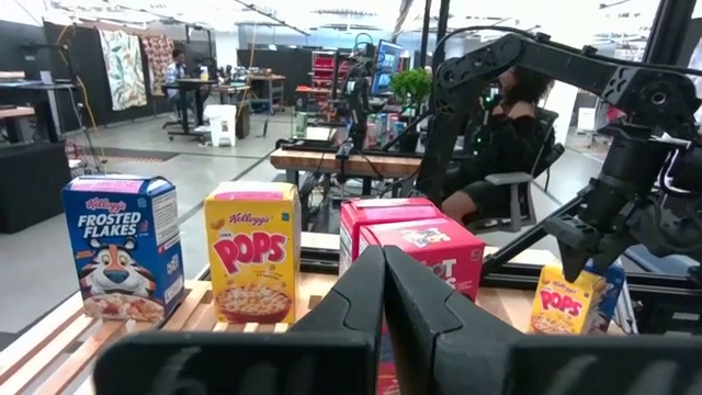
1. Across the image, toward the yellow box at (252,209), which way does the blue cereal box at (121,206) need to go? Left or right?
right
2. As the image shows it, is the red box at (434,239) left or right of the blue cereal box at (121,206)?
right
3. is the yellow box at (252,209) more than 30 millimetres across
yes
